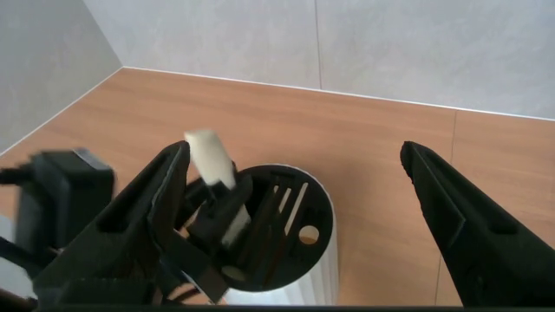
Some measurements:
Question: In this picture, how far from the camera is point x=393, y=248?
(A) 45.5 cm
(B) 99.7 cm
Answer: A

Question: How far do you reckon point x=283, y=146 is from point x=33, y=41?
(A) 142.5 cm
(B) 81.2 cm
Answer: B

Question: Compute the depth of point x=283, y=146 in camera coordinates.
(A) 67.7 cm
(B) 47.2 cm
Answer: A

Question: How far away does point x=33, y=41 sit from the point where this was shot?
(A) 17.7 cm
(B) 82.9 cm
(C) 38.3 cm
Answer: B

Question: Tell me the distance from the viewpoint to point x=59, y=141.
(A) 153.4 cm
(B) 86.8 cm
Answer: B

